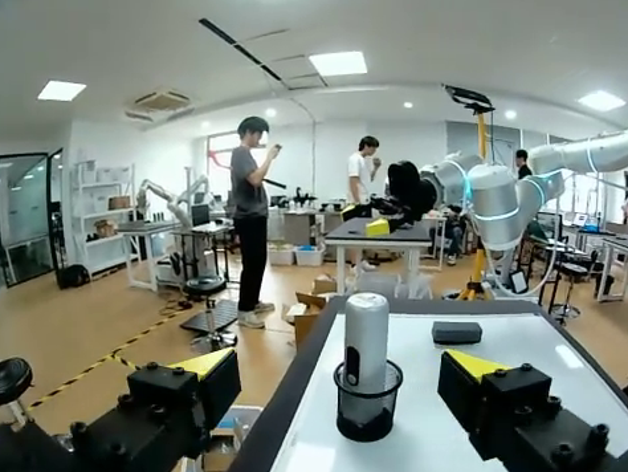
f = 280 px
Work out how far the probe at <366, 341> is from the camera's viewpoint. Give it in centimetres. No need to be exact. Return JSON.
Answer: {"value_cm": 29}
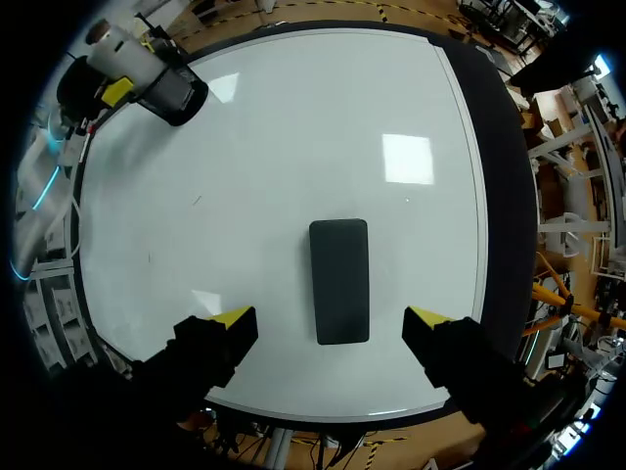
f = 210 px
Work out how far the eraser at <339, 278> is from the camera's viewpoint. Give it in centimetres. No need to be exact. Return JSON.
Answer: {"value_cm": 17}
